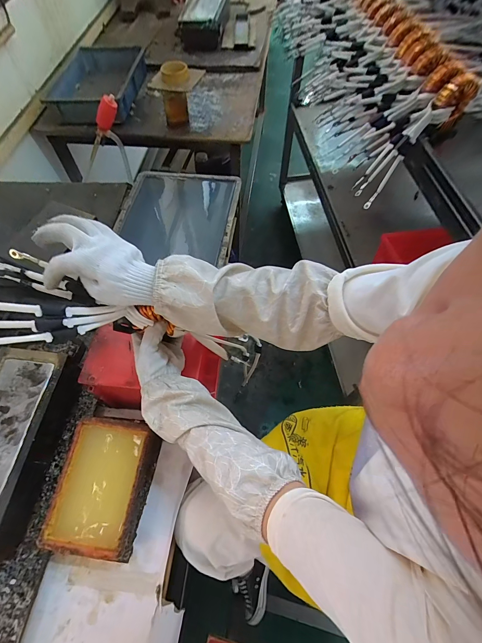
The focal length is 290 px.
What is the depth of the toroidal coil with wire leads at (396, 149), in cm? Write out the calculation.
Edge pixels: (467, 71), (363, 208)
Physical span ≈ 39.4 cm
Span in the image = √((467 - 363)² + (208 - 71)²) = 172 px
Depth = focal length · physical span / span in the image = 290 · 39.4 / 172 = 66.4 cm
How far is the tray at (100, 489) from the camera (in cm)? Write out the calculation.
Edge pixels: (121, 419), (83, 556)
Physical span ≈ 24.2 cm
Span in the image = √((121 - 83)² + (556 - 419)²) = 142 px
Depth = focal length · physical span / span in the image = 290 · 24.2 / 142 = 49.4 cm
